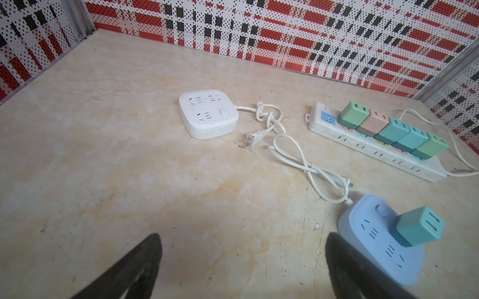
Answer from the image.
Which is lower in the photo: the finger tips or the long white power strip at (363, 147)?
In the photo, the finger tips appear lower than the long white power strip at (363, 147).
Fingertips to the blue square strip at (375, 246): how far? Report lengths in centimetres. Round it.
I'd put it at 23 centimetres.
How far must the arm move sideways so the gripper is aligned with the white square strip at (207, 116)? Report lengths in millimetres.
Roughly 61 millimetres to the left for the white square strip at (207, 116).
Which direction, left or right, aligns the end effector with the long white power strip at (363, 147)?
Right, as far as I can tell.
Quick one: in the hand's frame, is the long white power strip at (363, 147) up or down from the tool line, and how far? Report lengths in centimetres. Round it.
The up/down move of the end effector in its own frame that lines it up with the long white power strip at (363, 147) is 8 centimetres down.
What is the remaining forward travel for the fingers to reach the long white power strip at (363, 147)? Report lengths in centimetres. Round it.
It's 27 centimetres.
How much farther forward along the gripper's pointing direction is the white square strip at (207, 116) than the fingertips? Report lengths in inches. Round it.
Something like 9 inches.
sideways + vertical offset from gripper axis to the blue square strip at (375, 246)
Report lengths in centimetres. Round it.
The sideways and vertical offset from the gripper's axis to the blue square strip at (375, 246) is 18 centimetres to the right and 13 centimetres down.
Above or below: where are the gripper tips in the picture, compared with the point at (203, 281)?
In the picture, the gripper tips are above the point at (203, 281).
